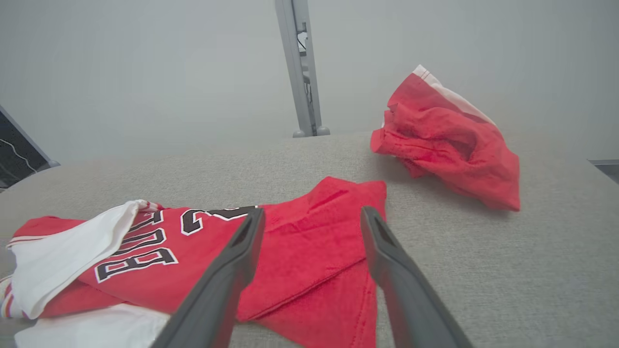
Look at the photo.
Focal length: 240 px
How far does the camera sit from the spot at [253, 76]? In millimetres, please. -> 624
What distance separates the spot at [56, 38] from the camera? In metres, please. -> 0.581
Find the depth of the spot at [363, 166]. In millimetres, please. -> 307
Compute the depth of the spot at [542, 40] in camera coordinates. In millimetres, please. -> 506
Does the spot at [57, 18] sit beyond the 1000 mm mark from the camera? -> No
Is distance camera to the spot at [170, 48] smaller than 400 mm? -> No
